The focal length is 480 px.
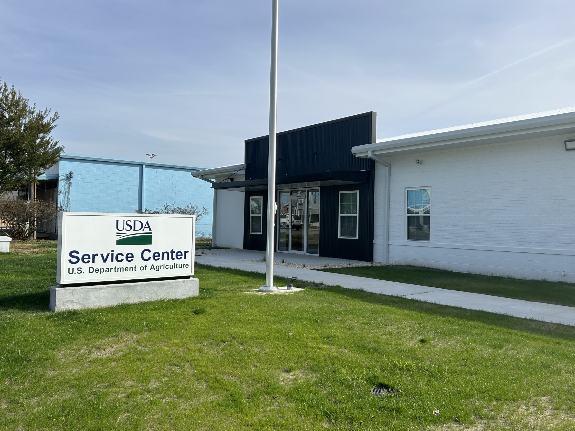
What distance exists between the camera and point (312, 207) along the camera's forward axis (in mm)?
16860

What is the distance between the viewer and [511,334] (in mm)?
5782

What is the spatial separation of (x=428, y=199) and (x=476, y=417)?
10.3 m

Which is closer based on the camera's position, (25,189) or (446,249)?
(446,249)

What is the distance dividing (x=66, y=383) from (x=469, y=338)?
14.1 feet

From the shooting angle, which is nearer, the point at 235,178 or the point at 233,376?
the point at 233,376

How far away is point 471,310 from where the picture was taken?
7.31 meters

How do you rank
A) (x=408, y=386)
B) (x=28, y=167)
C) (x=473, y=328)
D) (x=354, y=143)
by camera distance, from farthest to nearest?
(x=28, y=167) > (x=354, y=143) > (x=473, y=328) > (x=408, y=386)

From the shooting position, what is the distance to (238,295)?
8061 mm

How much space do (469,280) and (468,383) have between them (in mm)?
7102

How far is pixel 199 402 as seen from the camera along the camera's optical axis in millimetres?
3878

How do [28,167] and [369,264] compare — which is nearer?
[369,264]

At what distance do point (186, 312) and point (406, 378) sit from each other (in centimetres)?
346

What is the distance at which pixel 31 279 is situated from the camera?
9577 mm

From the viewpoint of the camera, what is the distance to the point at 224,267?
12.5 meters

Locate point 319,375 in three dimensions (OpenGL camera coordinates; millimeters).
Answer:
(296, -1488, -4432)

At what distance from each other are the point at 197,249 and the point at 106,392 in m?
15.2

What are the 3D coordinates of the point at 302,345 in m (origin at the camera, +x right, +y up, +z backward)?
(0.17, -1.42, -5.22)

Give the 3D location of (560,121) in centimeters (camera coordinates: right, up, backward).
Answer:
(569, 195, -984)

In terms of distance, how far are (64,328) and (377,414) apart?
3.98 meters

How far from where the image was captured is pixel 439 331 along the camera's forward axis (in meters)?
5.84

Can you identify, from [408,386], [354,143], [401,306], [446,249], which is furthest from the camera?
[354,143]

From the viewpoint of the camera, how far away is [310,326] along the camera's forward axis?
235 inches
